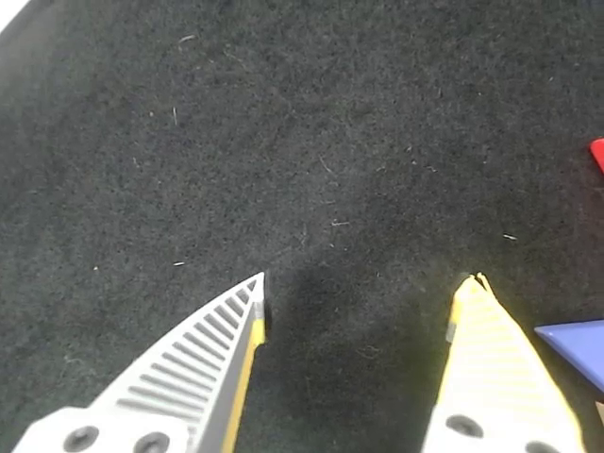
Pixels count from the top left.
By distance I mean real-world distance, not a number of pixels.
How much distance lies between pixel (547, 98) and pixel (159, 175), point to point? No need to be exact. Tell me briefly.
Close to 0.14 meters.
Determine the distance from pixel (593, 42) to pixel (370, 264). No need to be exact. Tell me briefly.
Around 0.12 meters.
Along the viewing direction, how far away is pixel (159, 175)? No need to be exact. Tell me briefly.
That's 0.15 meters.
Between pixel (68, 334) and pixel (169, 210), how far is it? No need to be exact. Tell me briefly.
Straight line: 0.05 meters.
Please tell me the depth of pixel (508, 335) as seen from the camera. No need to be exact. Tell me briefly.
I'd estimate 0.10 meters.
depth of pixel (68, 334)
No need to be exact. Tell me briefly.
It's about 0.14 meters away.
Under 0.4 meters from the camera, pixel (547, 98)?
Yes.
